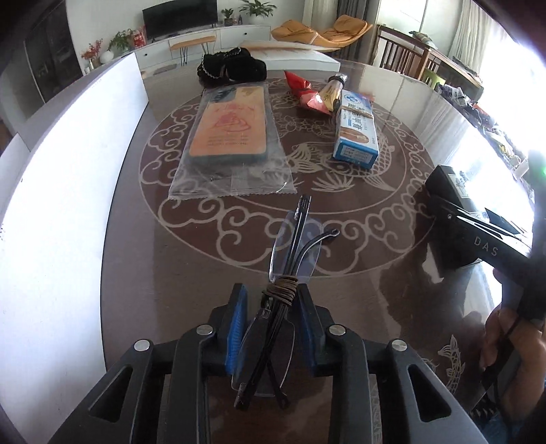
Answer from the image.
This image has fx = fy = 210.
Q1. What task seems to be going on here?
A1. The gripper seems to be picking up a pair of glasses from the table.

Q2. How do the glossy patterned desk at pixel (342, 212) and the bagged orange phone case at pixel (228, 125) compare, which is closer to the camera?
A2. the glossy patterned desk

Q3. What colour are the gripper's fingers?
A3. The gripper's fingers are black.

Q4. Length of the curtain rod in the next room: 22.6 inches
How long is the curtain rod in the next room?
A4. The curtain rod in the next room is 22.6 inches long.

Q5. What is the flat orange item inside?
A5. A clear plastic bag

